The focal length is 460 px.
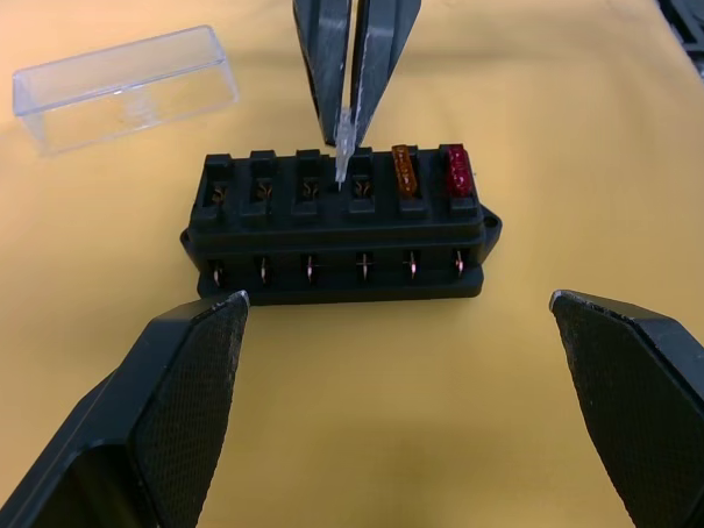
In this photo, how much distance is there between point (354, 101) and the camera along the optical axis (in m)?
0.128

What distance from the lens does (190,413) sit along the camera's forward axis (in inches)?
2.74

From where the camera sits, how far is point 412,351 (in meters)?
0.136

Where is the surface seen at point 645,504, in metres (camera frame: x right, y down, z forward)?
(0.046, 0.038, 0.070)

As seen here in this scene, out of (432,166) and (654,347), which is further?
(432,166)

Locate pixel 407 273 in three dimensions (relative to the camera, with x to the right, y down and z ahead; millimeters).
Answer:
(18, 3, 148)

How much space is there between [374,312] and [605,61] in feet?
0.598

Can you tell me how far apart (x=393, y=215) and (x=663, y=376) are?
87 mm

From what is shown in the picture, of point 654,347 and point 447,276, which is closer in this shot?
point 654,347

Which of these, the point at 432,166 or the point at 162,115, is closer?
the point at 432,166

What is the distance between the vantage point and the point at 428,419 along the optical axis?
0.394 ft

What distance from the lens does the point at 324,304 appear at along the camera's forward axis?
0.151 m

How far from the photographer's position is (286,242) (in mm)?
142

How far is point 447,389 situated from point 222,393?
0.066 metres

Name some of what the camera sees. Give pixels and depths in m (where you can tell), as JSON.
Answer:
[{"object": "red fuse", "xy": [457, 170], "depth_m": 0.140}, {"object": "black fuse box", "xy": [339, 229], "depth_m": 0.137}, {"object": "clear cover", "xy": [125, 86]}, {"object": "orange fuse", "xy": [403, 170], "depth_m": 0.142}]

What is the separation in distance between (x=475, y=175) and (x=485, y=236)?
37 mm

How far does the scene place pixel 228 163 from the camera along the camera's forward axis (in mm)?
150

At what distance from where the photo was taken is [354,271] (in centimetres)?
14.9
